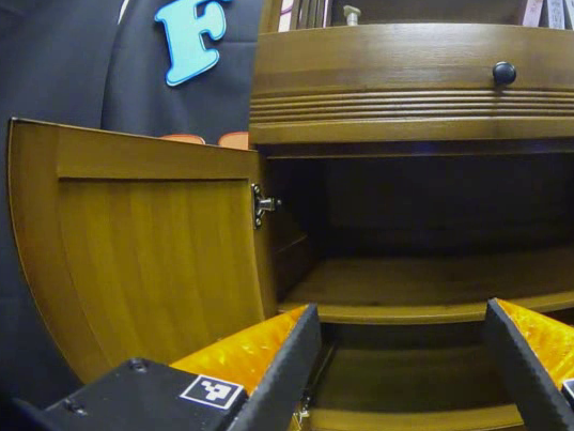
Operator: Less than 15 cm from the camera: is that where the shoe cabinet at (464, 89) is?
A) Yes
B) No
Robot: B)
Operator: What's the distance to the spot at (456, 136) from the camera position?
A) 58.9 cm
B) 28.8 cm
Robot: B)
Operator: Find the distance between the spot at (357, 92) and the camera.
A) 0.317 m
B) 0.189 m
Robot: A)
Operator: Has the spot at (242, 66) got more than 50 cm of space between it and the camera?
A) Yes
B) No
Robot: A)
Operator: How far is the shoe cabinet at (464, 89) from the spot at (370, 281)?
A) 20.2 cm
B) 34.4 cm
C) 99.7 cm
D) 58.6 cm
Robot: B)
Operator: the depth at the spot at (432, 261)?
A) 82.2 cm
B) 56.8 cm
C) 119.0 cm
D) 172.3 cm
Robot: B)
